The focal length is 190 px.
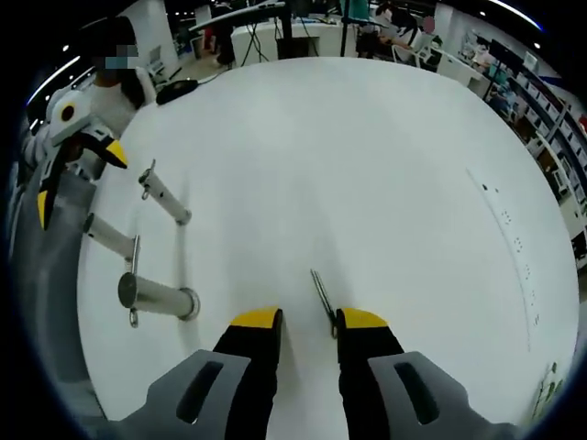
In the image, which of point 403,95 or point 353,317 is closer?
point 353,317

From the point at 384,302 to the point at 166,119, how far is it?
0.429 metres

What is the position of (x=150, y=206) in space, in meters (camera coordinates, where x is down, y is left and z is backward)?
(-0.020, 0.171, -0.171)

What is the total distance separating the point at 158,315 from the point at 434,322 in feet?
0.765

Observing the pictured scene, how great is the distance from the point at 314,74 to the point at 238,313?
0.417 meters

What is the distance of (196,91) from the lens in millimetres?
308

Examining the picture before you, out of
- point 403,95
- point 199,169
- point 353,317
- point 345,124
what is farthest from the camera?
point 403,95

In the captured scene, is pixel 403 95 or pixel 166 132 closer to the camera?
pixel 166 132

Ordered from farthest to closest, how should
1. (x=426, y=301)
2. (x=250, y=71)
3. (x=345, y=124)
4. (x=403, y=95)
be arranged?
(x=250, y=71), (x=403, y=95), (x=345, y=124), (x=426, y=301)

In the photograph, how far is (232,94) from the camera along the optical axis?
0.276 m

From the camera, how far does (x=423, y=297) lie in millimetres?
128

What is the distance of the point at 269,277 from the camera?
14.0cm

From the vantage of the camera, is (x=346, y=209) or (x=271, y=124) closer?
(x=346, y=209)

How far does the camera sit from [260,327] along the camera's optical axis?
0.288 feet

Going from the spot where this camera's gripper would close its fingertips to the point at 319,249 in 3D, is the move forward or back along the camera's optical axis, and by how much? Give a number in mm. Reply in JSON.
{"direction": "forward", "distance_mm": 24}

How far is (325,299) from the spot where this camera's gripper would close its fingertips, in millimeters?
16

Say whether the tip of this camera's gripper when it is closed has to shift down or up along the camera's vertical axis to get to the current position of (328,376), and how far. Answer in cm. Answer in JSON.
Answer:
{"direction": "down", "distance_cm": 4.5}

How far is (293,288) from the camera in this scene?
136 millimetres

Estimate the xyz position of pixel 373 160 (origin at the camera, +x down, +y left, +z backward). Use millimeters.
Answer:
(-68, -76, -192)

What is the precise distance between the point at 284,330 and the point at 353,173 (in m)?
0.152

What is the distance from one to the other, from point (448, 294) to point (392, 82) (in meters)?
0.429

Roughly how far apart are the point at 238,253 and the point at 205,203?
0.064 m

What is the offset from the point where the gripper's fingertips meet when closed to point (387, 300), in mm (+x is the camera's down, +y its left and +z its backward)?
(-5, -60, -4)

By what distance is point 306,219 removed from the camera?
161mm

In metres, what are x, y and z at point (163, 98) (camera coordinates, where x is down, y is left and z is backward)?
(-0.284, 0.312, -0.284)

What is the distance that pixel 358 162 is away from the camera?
0.190 m

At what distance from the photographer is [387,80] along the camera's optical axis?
0.317 meters
